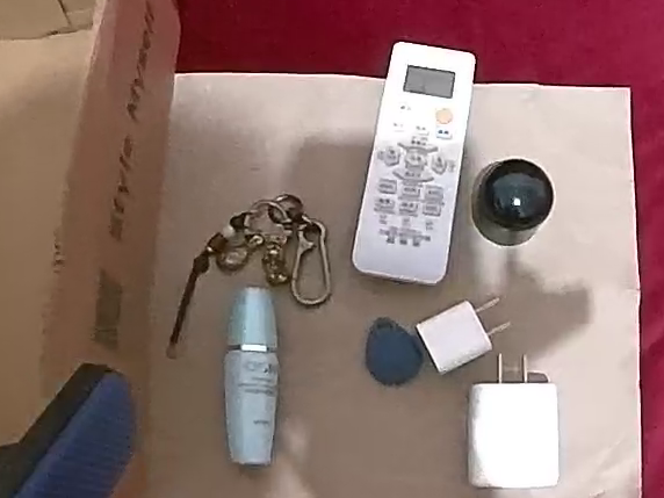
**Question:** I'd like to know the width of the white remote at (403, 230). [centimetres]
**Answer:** 4.7cm

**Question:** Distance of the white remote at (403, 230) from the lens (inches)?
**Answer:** 13.9in

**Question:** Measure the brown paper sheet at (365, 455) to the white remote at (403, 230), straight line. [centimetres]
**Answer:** 11.3cm

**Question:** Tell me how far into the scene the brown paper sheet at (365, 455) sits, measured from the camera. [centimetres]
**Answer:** 32.4cm

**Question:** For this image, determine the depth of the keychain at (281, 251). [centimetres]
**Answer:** 35.9cm

